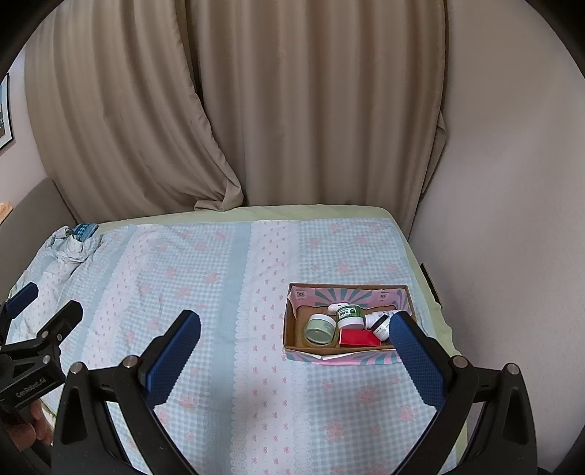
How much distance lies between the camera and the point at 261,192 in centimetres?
96.6

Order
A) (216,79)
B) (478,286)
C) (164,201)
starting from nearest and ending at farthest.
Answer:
(478,286) → (216,79) → (164,201)

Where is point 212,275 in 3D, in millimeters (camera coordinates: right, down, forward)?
(-265, 93, 702)

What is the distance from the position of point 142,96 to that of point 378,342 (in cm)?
116.3

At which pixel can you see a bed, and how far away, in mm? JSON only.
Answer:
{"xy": [205, 278], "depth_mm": 696}

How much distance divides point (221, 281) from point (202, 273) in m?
0.079

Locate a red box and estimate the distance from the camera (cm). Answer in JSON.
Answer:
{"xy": [357, 338], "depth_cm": 50.0}

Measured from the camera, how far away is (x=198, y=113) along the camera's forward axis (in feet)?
2.097

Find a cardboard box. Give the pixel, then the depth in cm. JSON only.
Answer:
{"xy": [289, 329], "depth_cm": 50.1}

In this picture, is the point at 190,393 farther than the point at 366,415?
Yes

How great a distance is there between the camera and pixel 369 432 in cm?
35.5

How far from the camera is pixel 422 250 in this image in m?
0.909

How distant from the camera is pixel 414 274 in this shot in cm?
65.6

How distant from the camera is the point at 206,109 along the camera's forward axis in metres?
0.678

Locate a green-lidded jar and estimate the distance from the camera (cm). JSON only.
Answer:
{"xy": [320, 328], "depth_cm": 48.7}

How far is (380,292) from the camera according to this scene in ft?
1.778

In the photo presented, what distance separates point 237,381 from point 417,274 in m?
0.638

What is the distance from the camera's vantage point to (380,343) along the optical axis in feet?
1.598

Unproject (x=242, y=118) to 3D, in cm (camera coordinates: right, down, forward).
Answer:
(-19.3, -48.8, 73.7)

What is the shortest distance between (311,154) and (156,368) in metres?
0.882

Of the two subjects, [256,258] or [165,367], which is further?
[256,258]
